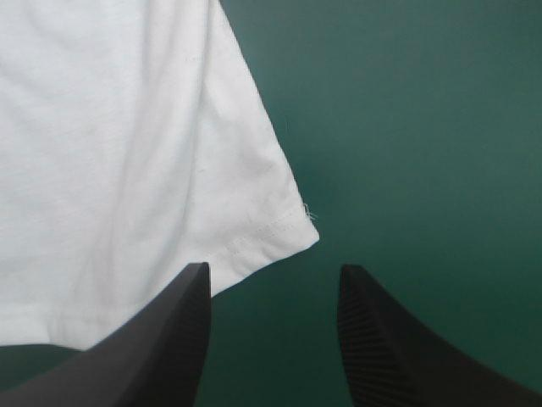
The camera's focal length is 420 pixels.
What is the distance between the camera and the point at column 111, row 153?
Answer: 22.2 cm
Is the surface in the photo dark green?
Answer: Yes, the surface is dark green.
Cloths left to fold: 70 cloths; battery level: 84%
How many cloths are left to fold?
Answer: 70 cloths
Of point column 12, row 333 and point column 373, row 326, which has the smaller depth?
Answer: point column 373, row 326
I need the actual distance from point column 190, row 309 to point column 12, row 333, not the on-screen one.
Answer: 19.1 cm
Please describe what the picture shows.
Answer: The picture shows a piece of white fabric lying on a dark green surface, with two dark gripper fingers visible at the bottom edge.
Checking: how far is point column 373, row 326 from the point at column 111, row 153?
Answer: 17.7 cm
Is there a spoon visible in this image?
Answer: No, there is not.
